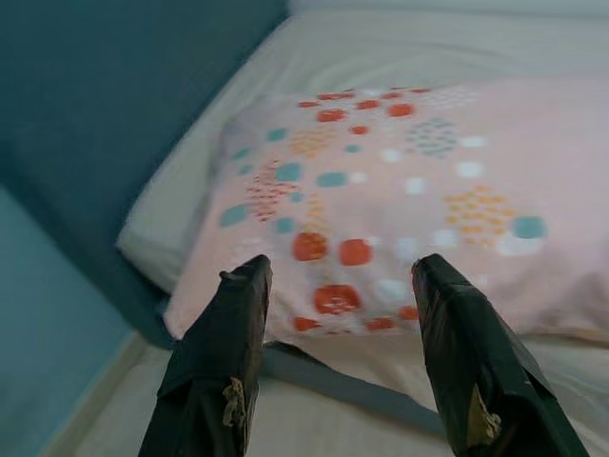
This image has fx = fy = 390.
Prompt: Find the distance between the spot at pixel (439, 260) and the camera. I need it in cm. Just the number.
Response: 10.0

Prompt: delta depth the spot at pixel (206, 248) vs the spot at pixel (541, 210), in cm? Just the number.
Response: 8.1

Prompt: Is the spot at pixel (374, 81) less than 200 centimetres out from the lens? (yes/no)
Response: Yes

